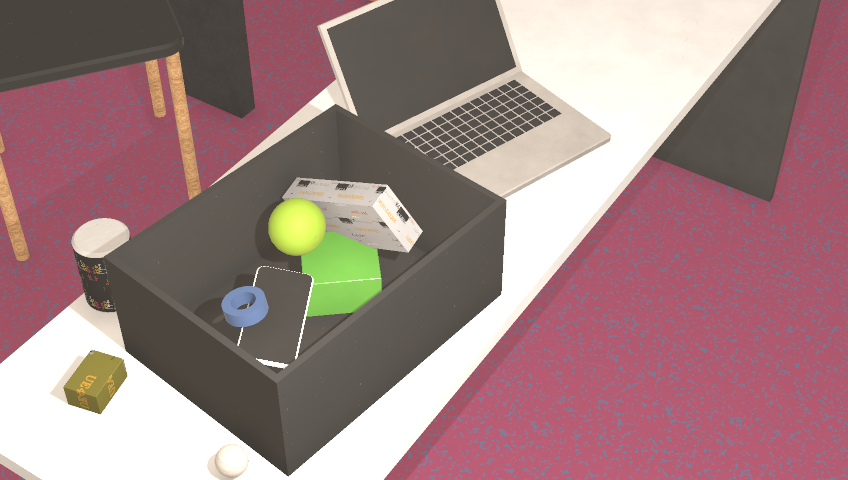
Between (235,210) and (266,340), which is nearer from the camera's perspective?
(266,340)

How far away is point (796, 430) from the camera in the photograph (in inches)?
95.80

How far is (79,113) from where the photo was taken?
10.277ft

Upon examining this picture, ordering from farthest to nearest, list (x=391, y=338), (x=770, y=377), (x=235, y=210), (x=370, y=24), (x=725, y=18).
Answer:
1. (x=770, y=377)
2. (x=725, y=18)
3. (x=370, y=24)
4. (x=235, y=210)
5. (x=391, y=338)

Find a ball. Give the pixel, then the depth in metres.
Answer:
[231,460], 1.518 metres

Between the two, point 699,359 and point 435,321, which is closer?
point 435,321

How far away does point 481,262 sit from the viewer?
5.485 feet

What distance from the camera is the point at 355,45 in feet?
6.380

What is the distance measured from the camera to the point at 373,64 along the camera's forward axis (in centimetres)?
196.4

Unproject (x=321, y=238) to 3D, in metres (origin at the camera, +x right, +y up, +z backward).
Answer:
(-0.134, 0.002, -1.706)

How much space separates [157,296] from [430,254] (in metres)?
0.326

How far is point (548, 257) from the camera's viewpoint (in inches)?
71.39

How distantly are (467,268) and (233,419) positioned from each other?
0.345 m

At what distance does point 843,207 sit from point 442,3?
127.9 cm

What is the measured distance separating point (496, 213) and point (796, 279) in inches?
50.52

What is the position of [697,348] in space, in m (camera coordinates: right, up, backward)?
(0.540, -0.214, -2.582)

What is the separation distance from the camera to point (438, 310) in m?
1.642

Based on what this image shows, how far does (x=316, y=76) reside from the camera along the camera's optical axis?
323.8 cm
